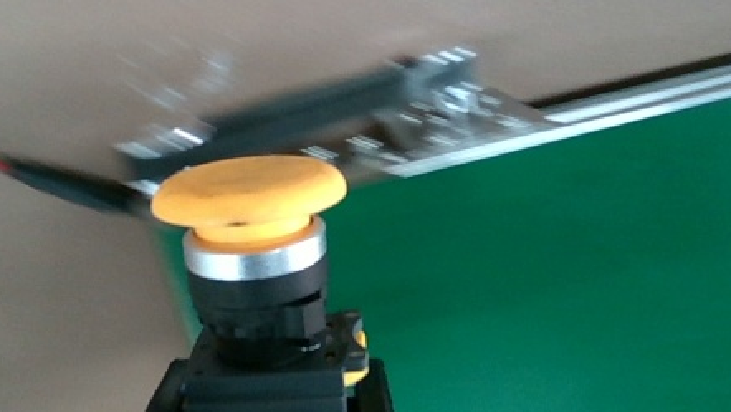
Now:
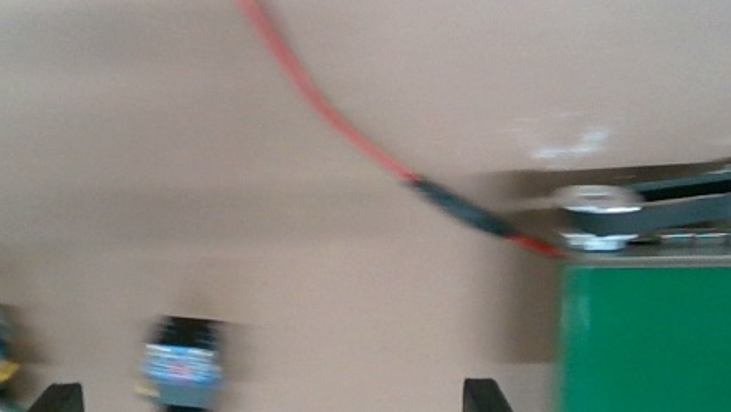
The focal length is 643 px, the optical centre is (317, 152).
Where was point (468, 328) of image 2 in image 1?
[152, 333]
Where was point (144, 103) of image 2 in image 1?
out of view
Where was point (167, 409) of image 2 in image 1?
out of view
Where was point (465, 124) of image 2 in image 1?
[54, 84]
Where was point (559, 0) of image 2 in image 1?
out of view
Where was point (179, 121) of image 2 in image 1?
out of view
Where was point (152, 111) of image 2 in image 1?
out of view
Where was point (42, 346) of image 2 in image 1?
out of view
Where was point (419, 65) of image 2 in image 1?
out of view
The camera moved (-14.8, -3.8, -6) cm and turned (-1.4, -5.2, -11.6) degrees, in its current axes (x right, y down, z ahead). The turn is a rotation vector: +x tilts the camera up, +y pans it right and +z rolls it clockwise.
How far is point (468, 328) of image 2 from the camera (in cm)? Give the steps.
Same point in image 1: (152, 333)
Lens distortion: small
With the camera's turn undone = (152, 333) rotated by (1.4, 5.2, 11.6) degrees = (183, 283)
Disparity in x = 183 - 468 = -285 px
Pixels from centre = 183 - 317 = -134 px
Depth = (focal length * move right - pixels from centre * move ahead) / disparity = (643 * (-14.8) - (-134) * (-6)) / (-285) = (-9516.4 - 804) / (-285) = -10320.4 / (-285) = 36.2 cm
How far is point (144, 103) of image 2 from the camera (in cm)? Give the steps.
Same point in image 1: out of view, so can't triangulate
Estimated depth: about 32.8 cm
